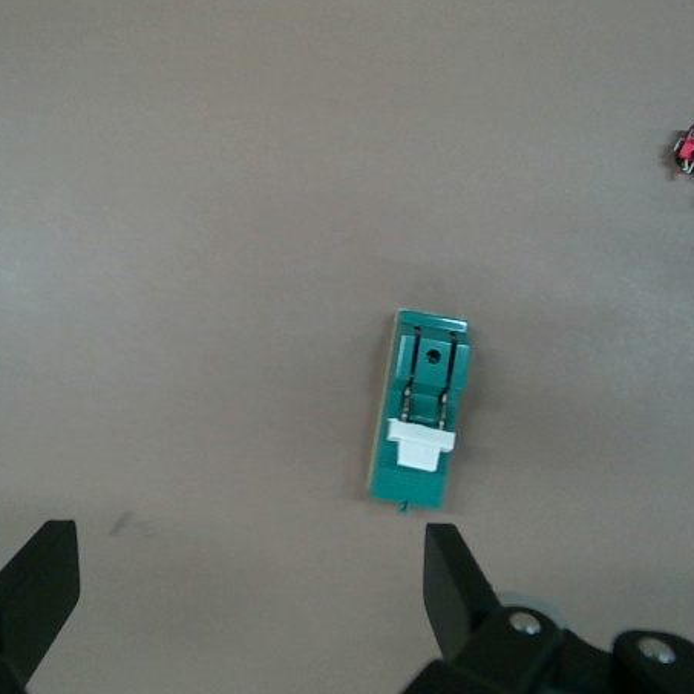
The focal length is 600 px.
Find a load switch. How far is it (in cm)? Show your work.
Position in the image: (420, 408)
Edge pixels: (380, 405), (457, 419)
Size in pixels = sqrt((457 - 380)^2 + (419 - 405)^2) = 78 px
Physical size: about 4.7 cm
Distance = focal length * physical size / size in pixels = 600 * 4.7 / 78 = 36.2 cm
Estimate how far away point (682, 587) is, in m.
0.367
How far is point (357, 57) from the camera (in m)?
0.423
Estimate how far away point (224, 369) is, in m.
0.403
